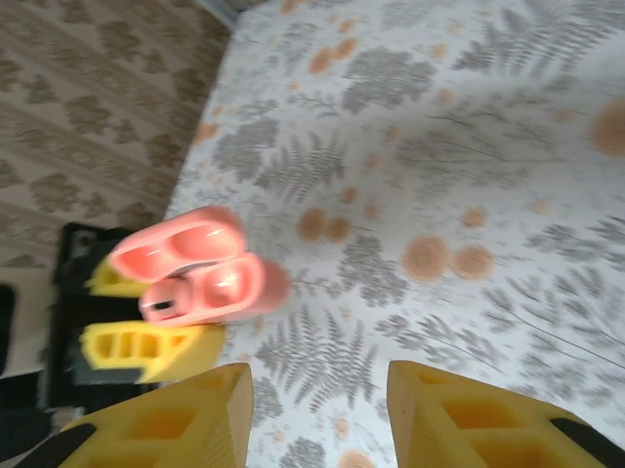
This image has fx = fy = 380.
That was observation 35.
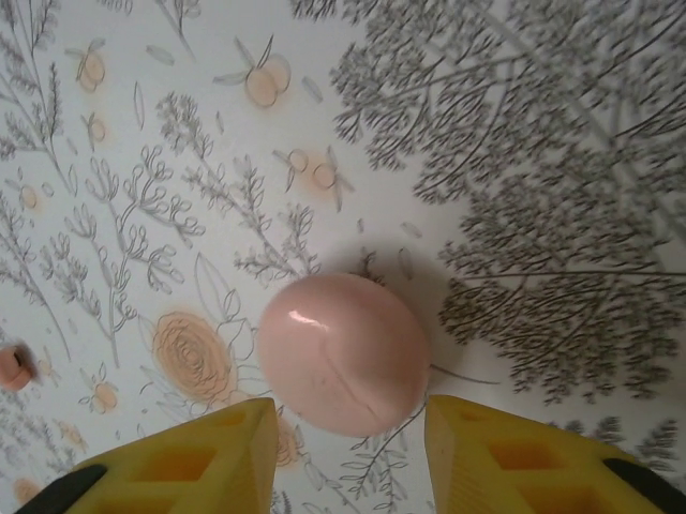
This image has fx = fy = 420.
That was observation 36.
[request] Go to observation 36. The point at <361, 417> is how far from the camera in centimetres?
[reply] 10.5
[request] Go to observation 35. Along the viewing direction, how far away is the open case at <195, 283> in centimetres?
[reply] 14.9
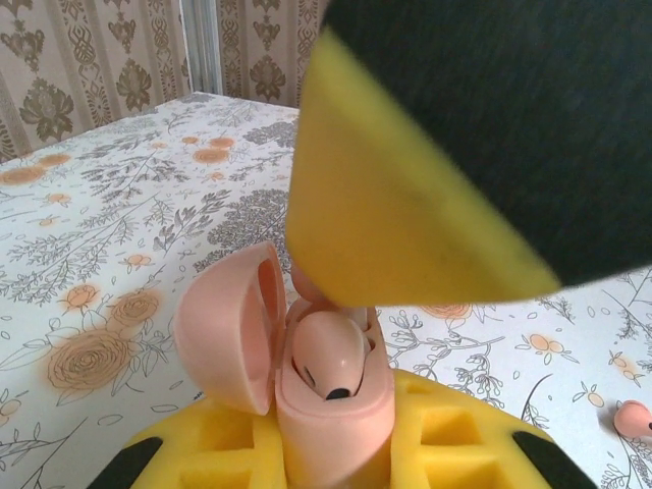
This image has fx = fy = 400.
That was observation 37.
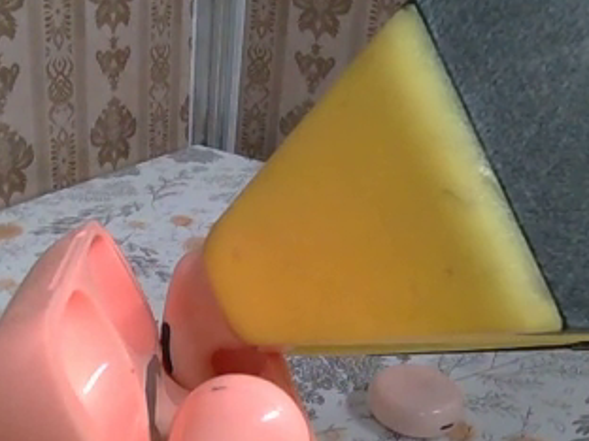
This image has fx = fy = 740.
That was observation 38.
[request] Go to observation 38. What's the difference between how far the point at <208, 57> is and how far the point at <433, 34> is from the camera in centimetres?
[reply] 75.7
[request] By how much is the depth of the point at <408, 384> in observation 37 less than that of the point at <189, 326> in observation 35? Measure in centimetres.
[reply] 8.0
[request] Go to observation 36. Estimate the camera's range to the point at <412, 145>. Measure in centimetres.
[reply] 10.6
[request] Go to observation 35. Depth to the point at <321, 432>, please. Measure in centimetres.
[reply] 35.0
